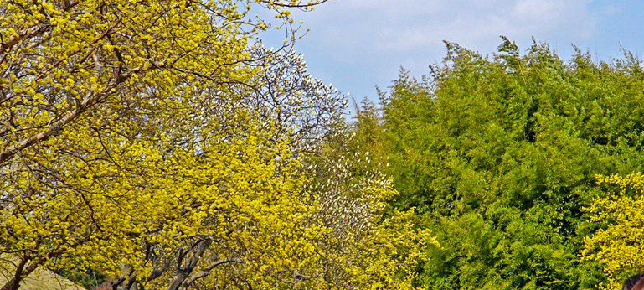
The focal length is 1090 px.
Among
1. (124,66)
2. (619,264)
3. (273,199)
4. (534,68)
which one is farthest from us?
(534,68)

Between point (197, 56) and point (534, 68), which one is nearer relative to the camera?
point (197, 56)

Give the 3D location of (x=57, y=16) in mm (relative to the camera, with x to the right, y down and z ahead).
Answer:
(-2208, -1071, 9277)

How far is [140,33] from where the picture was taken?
990cm

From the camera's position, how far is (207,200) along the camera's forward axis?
15.1 meters

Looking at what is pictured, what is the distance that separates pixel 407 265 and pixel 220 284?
14188 millimetres

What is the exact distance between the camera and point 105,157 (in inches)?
495

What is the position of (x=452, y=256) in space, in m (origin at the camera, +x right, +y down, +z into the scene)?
(5.23, 4.43, 43.24)

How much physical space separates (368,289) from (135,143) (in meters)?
16.7

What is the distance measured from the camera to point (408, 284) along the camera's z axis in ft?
106

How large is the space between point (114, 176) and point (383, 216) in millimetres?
31110

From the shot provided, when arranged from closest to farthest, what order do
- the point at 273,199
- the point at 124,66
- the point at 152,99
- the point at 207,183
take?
the point at 124,66 < the point at 152,99 < the point at 207,183 < the point at 273,199

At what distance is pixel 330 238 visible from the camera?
2654cm

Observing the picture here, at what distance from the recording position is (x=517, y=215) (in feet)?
138

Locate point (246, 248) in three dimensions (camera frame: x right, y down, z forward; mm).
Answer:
(-1228, 1698, 17879)

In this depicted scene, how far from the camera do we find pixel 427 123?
4925 cm

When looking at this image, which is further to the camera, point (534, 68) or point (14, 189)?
point (534, 68)

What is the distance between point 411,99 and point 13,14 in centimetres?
4330

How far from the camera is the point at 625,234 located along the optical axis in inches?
1249

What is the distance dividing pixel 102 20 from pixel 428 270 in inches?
1366

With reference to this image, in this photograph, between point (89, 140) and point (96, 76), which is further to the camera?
point (89, 140)

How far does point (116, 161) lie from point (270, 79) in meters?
15.5

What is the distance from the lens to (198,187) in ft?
48.4
